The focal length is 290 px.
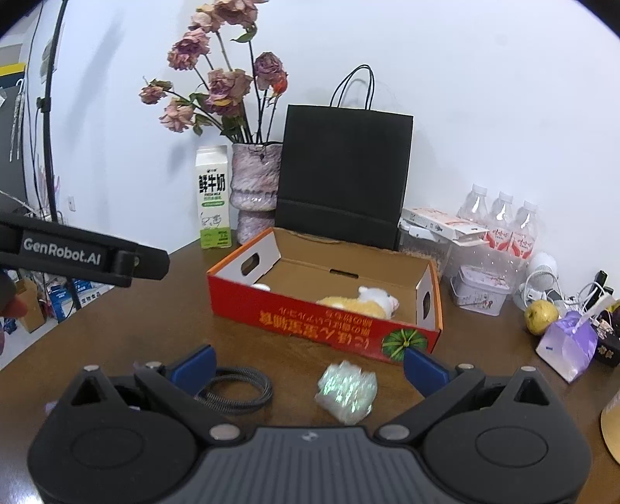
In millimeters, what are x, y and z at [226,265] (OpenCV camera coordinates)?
(-131, -22, 435)

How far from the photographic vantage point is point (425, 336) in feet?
1.07

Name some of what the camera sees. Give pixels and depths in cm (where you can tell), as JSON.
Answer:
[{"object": "coiled cable", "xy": [236, 392]}, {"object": "red cardboard box", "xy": [329, 326], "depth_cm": 36.5}, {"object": "brown wooden table", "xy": [163, 341], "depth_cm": 36.2}, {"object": "shiny crinkled packet", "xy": [347, 392], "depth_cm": 26.5}, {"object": "plush toy", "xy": [366, 304], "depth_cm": 37.6}]

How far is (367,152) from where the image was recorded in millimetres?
472

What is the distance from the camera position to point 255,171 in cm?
56.0

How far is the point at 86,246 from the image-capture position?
3.62 inches

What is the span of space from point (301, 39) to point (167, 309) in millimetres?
646

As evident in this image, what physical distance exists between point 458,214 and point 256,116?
50.5cm

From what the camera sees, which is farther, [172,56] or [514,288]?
[514,288]

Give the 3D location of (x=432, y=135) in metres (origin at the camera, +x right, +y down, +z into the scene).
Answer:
(0.253, -0.298, 0.506)

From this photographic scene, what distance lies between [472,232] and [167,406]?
497mm

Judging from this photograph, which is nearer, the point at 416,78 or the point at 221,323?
the point at 221,323

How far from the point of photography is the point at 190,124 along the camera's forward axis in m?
0.49

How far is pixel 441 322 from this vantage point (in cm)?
33.4

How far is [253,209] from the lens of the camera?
0.60m

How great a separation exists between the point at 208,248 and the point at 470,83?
692mm

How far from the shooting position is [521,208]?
0.48 metres

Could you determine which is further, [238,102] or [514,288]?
[514,288]
